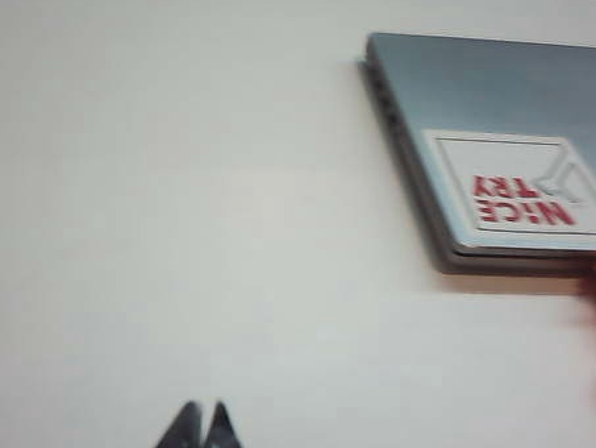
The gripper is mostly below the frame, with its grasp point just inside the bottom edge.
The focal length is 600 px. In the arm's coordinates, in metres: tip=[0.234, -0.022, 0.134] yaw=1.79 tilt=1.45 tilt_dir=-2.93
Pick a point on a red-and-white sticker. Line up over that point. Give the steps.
Red-and-white sticker: at (529, 186)
Where the gripper would land: below the image
Gap right in the image ≈ 0.160 m
Gap up in the image ≈ 0.212 m
Image right, in the arm's axes = (cos(yaw), sin(yaw)) = (cos(1.79), sin(1.79)) = (-0.217, 0.976)
Image up, in the arm's axes = (-sin(yaw), cos(yaw)) = (-0.976, -0.217)
Move = gap right × image right + gap up × image up = 0.160 × (-0.217, 0.976) + 0.212 × (-0.976, -0.217) = (-0.242, 0.110) m
New position = tip + move = (0.234, -0.022) + (-0.242, 0.110) = (-0.008, 0.088) m
Length of the move = √((-0.242)² + 0.110²) = 0.266 m
Lined up to begin with (within 0.02 m)? 0.266 ≥ 0.02, so no
